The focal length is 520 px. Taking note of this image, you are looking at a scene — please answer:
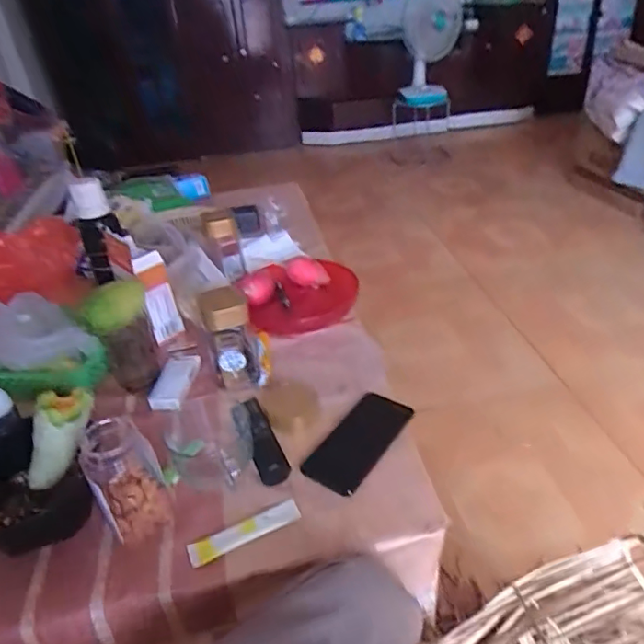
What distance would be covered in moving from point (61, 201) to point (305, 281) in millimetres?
1178

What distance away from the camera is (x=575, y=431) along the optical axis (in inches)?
44.53

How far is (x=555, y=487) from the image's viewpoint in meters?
1.089

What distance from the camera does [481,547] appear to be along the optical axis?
1003mm

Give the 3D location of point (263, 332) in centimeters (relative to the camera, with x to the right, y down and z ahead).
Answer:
(-9.7, 1.8, 86.2)

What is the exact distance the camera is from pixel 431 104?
264.5 cm

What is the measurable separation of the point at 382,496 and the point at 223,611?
0.687 ft

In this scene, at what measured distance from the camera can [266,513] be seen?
577 millimetres

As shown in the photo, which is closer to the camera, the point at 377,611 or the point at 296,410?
the point at 377,611

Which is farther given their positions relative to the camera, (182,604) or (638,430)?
(638,430)

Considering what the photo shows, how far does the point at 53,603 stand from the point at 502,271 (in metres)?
1.757

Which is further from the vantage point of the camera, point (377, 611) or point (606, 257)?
point (606, 257)

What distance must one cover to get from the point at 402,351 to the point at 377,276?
0.393 m

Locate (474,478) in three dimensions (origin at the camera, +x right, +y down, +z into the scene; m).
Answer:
(0.336, 0.346, 1.146)

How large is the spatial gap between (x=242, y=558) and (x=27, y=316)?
52.2cm

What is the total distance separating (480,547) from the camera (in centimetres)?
100.1

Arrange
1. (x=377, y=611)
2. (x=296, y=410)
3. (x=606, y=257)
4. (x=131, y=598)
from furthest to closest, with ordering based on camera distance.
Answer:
(x=606, y=257), (x=296, y=410), (x=131, y=598), (x=377, y=611)

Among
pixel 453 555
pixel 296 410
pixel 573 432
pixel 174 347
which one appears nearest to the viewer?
pixel 296 410

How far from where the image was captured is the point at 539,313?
1732mm

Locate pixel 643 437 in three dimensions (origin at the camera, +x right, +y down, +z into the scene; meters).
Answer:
(0.752, 0.270, 1.215)

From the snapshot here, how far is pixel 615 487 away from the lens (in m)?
1.030

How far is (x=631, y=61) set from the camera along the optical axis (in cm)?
191.7

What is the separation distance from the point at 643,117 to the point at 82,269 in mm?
1944
